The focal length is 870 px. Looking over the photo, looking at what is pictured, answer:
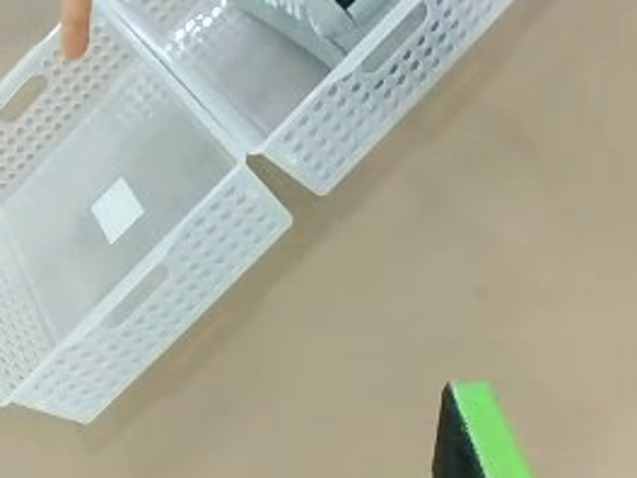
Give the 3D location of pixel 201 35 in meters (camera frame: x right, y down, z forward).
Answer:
(-0.093, -0.164, 0.688)

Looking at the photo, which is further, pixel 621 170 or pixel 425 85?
pixel 425 85

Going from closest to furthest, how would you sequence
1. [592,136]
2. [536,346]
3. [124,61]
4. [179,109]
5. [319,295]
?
[536,346]
[592,136]
[319,295]
[179,109]
[124,61]

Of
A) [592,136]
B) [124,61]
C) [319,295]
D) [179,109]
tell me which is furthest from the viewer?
[124,61]

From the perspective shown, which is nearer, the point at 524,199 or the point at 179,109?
the point at 524,199

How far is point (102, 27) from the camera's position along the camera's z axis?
2.258ft

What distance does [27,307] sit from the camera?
62.3cm

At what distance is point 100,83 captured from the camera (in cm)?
71.2

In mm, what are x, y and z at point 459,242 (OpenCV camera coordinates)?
(77, 3, 476)

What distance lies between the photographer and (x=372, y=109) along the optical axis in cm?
51.8

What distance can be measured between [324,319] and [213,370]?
0.257ft

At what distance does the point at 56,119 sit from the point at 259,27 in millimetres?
194

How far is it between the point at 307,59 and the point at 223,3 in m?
0.128

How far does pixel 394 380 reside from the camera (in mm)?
457

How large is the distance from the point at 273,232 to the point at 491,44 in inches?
7.00

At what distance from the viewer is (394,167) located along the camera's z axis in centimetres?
52.5

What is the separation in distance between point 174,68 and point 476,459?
19.29 inches

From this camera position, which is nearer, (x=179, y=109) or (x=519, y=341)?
(x=519, y=341)

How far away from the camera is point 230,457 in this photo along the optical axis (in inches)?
19.20

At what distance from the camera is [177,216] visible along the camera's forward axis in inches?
23.73

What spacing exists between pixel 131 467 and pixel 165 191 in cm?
20.3

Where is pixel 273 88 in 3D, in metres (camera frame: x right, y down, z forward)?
(-0.030, -0.106, 0.610)

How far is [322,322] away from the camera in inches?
19.65
